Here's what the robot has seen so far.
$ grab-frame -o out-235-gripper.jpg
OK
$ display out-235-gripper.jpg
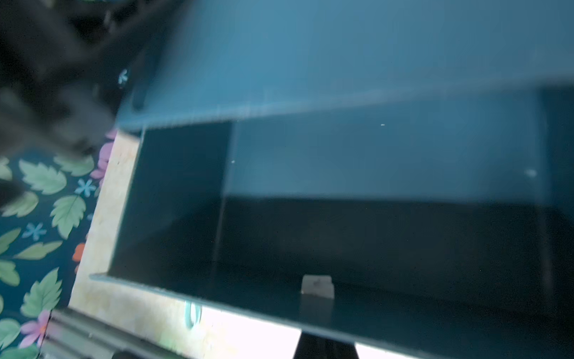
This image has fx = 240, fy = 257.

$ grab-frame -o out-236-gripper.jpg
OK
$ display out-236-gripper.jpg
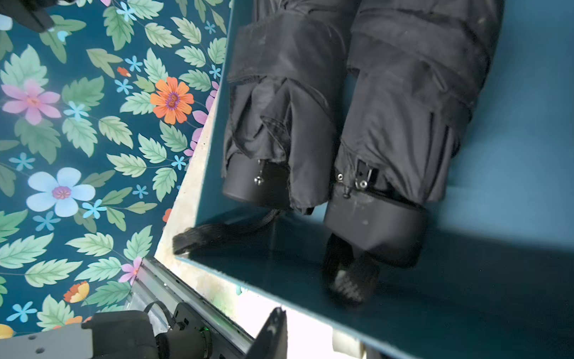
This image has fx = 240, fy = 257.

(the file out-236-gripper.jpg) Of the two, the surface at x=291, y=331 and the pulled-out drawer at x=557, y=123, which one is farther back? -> The surface at x=291, y=331.
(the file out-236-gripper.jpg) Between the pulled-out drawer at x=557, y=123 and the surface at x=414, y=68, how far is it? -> 4.9 cm.
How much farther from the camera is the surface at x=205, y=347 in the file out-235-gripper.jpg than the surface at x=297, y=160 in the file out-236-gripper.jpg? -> 23.1 cm.
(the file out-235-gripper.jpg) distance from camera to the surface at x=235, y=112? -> 8.6 cm.
